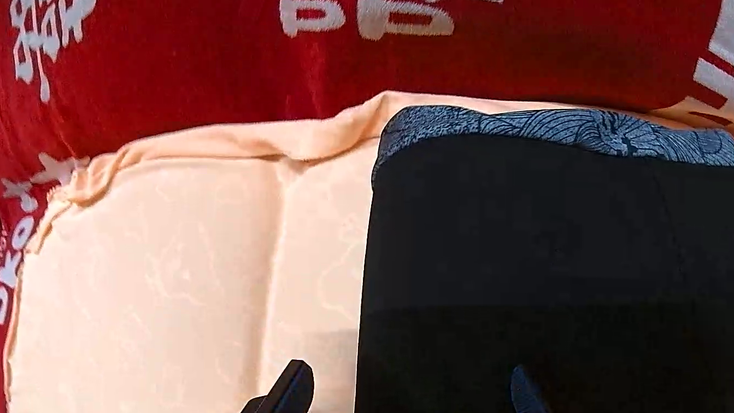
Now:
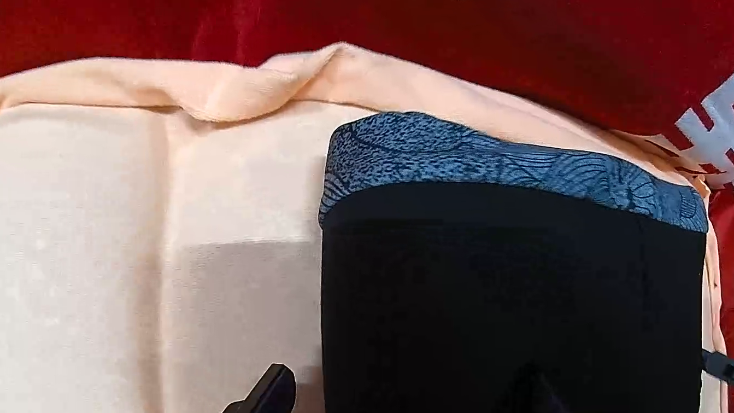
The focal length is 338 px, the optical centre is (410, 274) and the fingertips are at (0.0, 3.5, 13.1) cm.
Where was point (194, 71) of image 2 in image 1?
[287, 127]
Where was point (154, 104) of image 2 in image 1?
[263, 154]
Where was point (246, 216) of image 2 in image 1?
[333, 221]
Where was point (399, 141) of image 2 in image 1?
[407, 123]
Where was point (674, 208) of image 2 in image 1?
[690, 145]
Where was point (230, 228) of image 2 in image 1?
[322, 229]
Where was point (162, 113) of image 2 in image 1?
[271, 161]
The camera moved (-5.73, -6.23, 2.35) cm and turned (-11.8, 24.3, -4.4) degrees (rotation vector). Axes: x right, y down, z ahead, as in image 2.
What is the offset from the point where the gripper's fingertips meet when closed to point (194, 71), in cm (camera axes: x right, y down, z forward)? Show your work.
Same point in image 1: (287, 127)
Lens distortion: too large to triangulate
Depth by eye ≈ 13.6 cm
Right of the camera ≈ -12.2 cm
Down from the camera ≈ -11.4 cm
Offset = (right, down, depth) − fingertips = (-12.2, -11.4, 13.6) − (0.0, 3.5, 13.1) = (-12.2, -14.9, 0.5) cm
Would the fingertips close on that exact spot? no
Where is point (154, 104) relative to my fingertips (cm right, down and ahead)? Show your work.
Same point in image 1: (263, 154)
Lens distortion: too large to triangulate
Depth by eye ≈ 13.9 cm
Right of the camera ≈ -15.3 cm
Down from the camera ≈ -10.2 cm
Offset = (right, down, depth) − fingertips = (-15.3, -10.2, 13.9) − (0.0, 3.5, 13.1) = (-15.3, -13.7, 0.8) cm
Would the fingertips close on that exact spot? no
